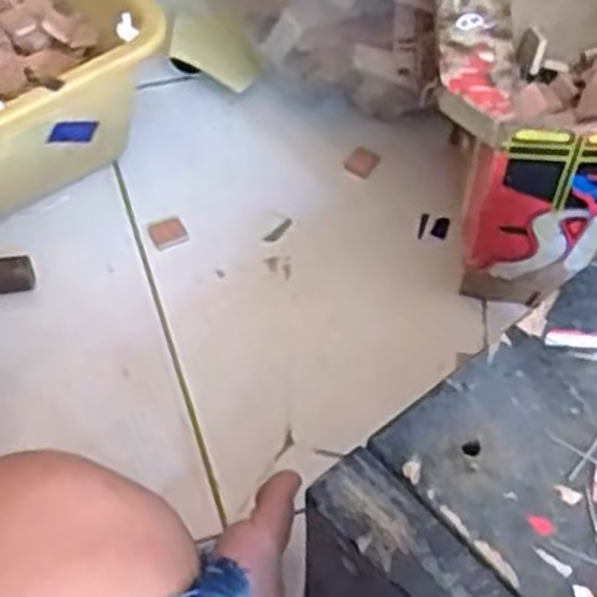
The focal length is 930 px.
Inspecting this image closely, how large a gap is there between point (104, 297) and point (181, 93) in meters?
0.212

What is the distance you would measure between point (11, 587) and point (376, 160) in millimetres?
500

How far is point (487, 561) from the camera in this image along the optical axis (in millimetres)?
363

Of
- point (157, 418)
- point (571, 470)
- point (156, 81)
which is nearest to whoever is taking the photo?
point (571, 470)

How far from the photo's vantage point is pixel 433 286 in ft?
2.350

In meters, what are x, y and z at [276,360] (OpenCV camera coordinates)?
(-0.016, 0.045, 0.669)

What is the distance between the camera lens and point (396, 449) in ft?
1.277

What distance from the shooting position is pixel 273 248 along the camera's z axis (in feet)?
2.365

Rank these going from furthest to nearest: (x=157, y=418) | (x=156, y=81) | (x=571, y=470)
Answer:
(x=156, y=81) → (x=157, y=418) → (x=571, y=470)

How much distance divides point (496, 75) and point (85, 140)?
303mm

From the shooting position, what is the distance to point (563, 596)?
1.166 ft

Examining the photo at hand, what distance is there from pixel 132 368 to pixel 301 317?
127mm

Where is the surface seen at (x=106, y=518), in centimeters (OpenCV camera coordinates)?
(-8.3, 9.5, 39.7)

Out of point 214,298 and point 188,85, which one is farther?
point 188,85

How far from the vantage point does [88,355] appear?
0.660 m

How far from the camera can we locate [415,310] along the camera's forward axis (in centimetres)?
70.0

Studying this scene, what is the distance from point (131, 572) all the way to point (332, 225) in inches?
16.01

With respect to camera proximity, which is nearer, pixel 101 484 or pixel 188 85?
pixel 101 484

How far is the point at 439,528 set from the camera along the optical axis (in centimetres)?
37.1

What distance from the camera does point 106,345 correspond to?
666 mm

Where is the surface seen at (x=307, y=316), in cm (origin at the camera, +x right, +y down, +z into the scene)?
(0.7, 1.4, 69.0)
